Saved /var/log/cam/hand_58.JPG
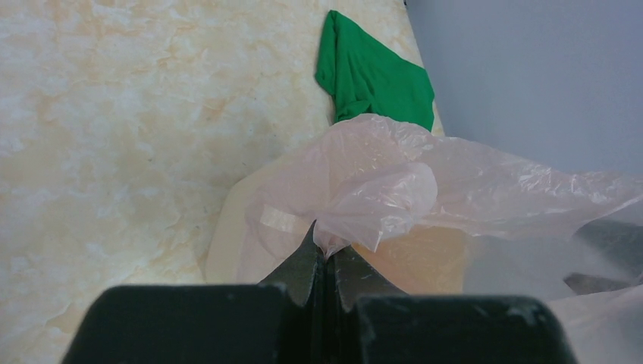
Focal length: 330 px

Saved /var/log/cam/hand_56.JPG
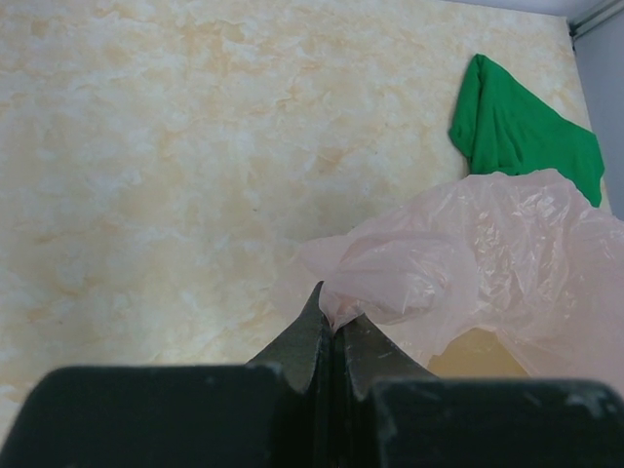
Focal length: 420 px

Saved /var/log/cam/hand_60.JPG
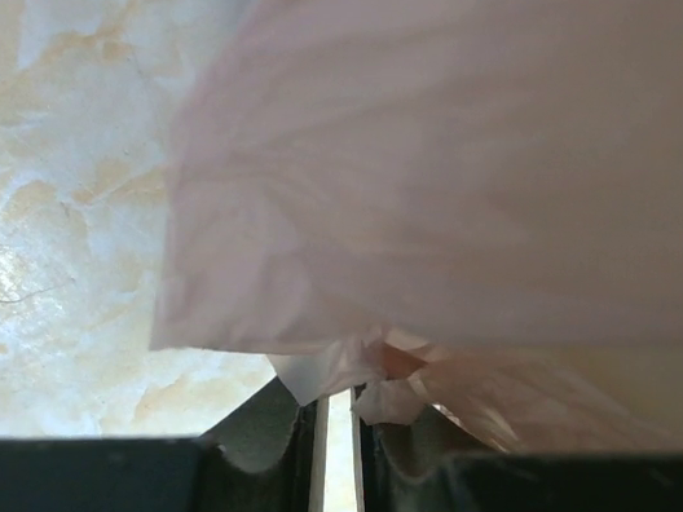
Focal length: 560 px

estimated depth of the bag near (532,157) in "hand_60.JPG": 16.4 centimetres.
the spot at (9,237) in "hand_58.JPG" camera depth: 34.5 centimetres.
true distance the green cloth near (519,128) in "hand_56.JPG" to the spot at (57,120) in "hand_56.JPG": 63.2 centimetres.
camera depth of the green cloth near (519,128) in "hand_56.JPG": 65.5 centimetres.
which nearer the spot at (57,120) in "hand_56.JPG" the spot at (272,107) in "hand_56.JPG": The spot at (57,120) in "hand_56.JPG".
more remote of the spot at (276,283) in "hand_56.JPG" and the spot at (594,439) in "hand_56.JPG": The spot at (276,283) in "hand_56.JPG".
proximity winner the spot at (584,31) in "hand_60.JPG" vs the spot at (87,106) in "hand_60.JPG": The spot at (87,106) in "hand_60.JPG".
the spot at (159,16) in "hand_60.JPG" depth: 12.6 centimetres.
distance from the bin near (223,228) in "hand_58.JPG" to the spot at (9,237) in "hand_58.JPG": 22.0 centimetres.
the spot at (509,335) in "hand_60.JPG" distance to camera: 17.0 centimetres.
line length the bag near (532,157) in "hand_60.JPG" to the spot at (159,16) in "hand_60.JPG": 10.6 centimetres.
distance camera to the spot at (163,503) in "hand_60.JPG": 3.3 centimetres.
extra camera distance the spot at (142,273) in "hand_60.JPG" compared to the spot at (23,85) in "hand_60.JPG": 2.7 centimetres.
